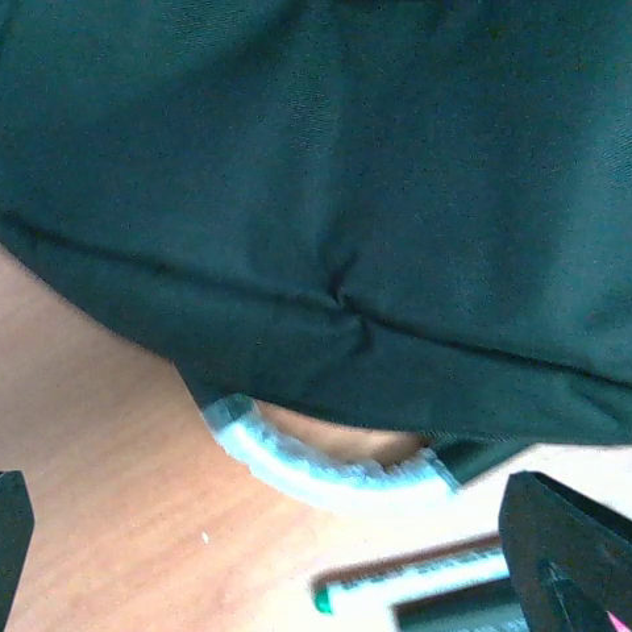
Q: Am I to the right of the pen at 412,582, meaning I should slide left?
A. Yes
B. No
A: B
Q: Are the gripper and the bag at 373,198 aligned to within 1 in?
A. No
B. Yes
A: A
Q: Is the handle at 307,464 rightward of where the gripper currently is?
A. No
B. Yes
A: B
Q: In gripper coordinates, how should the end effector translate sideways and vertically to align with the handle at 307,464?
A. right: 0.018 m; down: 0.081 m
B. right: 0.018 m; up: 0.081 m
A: A
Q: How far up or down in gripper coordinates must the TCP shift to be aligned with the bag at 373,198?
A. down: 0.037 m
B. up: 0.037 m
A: B
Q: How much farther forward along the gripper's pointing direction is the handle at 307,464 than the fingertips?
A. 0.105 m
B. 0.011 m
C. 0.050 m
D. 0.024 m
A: A
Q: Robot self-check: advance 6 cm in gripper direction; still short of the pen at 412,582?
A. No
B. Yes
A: B
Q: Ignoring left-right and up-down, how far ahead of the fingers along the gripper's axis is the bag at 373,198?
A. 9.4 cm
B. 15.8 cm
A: A
